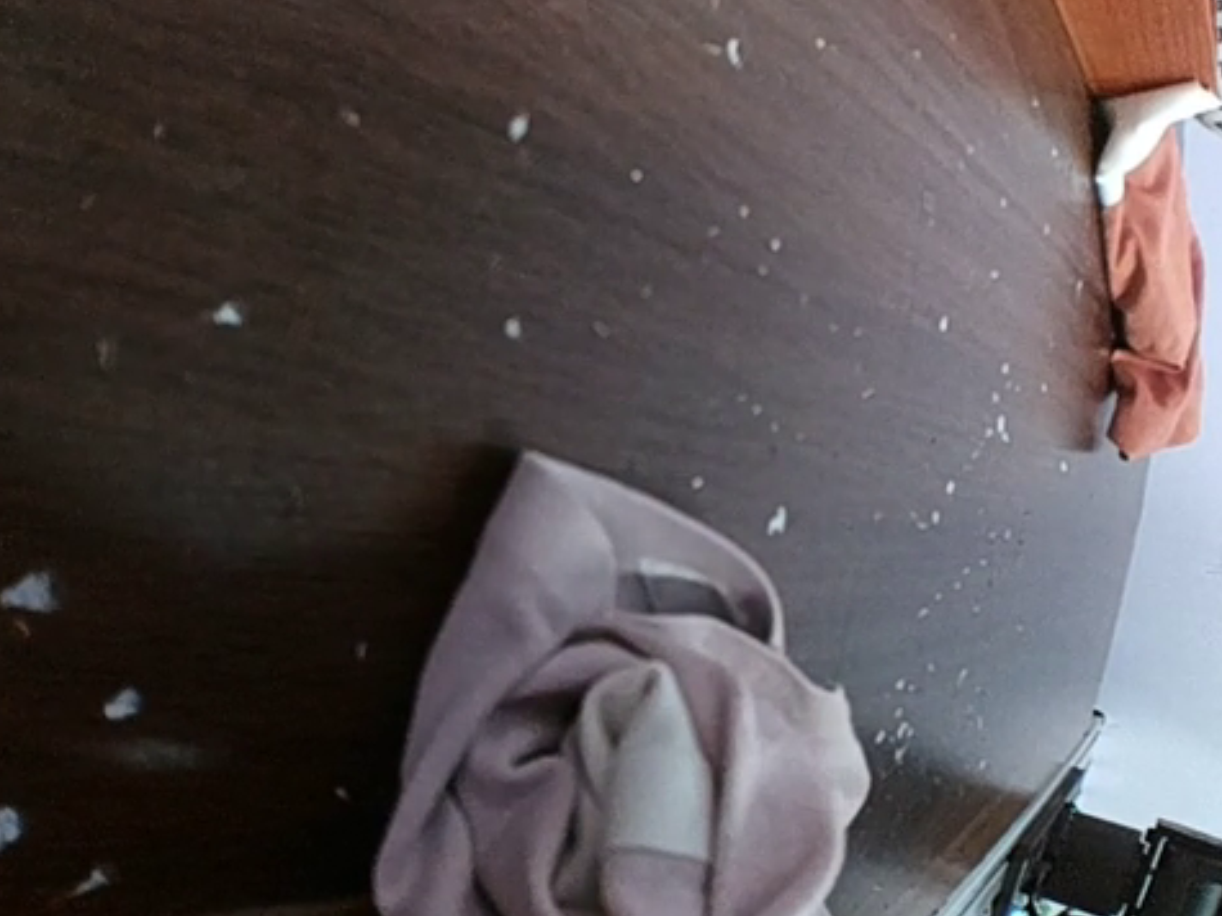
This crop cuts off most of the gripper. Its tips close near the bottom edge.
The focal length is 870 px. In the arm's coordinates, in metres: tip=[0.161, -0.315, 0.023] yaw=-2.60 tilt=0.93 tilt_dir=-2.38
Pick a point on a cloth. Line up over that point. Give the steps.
Cloth: pixel (1153, 256)
Going straight down, the gripper lands at: (549, 854)
Gap right in the picture ≈ 0.333 m
Gap up in the picture ≈ 0.077 m
Picture right, in the arm's axes = (cos(yaw), sin(yaw)) = (cos(-2.60), sin(-2.60)) = (-0.857, -0.516)
Picture up, in the arm's axes = (-sin(yaw), cos(yaw)) = (0.516, -0.857)
Move = gap right · picture right + gap up · picture up = 0.333 · (-0.857, -0.516) + 0.077 · (0.516, -0.857) = (-0.246, -0.238) m
Target = tip + move = (0.161, -0.315) + (-0.246, -0.238) = (-0.085, -0.553) m
Distance to move = √((-0.246)² + (-0.238)²) = 0.342 m
Lined up to begin with (within 0.02 m)? 0.342 ≥ 0.02, so no
